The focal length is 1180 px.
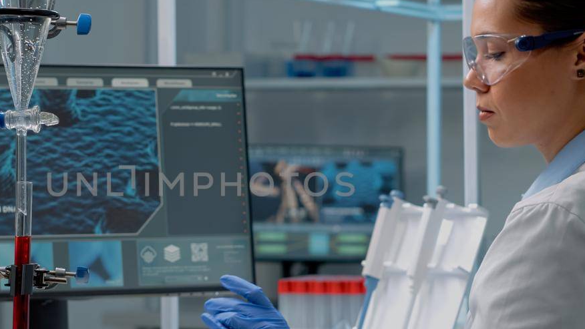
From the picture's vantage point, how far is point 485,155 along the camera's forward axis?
4109 millimetres

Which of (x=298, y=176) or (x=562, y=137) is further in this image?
(x=298, y=176)

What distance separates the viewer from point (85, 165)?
193cm

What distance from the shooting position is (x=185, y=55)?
4640 mm

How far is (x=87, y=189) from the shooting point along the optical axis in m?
1.93

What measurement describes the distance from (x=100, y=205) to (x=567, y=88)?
32.1 inches

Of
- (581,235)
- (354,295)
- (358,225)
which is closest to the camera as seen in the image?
(581,235)

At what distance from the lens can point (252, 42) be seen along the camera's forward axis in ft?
15.6

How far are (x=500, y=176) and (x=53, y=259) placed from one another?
2.14 m

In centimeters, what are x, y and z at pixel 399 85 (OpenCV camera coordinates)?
(40, -29, 444)

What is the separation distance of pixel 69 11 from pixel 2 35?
3042 mm

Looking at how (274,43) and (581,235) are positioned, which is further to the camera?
(274,43)

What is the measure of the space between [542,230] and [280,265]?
302 centimetres

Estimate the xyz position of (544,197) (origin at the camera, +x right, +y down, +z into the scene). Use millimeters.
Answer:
(283, 38, 1358)

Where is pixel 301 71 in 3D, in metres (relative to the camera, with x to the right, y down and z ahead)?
(0.03, -0.35, 4.50)

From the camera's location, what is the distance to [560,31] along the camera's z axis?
4.71 feet

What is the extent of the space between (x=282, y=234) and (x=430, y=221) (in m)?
2.18

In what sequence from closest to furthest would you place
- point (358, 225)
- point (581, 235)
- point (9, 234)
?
point (581, 235), point (9, 234), point (358, 225)

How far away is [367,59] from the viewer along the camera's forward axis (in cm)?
448

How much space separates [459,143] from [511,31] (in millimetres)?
2891

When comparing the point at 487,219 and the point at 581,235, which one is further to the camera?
the point at 487,219

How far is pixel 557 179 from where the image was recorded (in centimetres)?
146

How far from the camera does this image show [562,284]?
50.8 inches
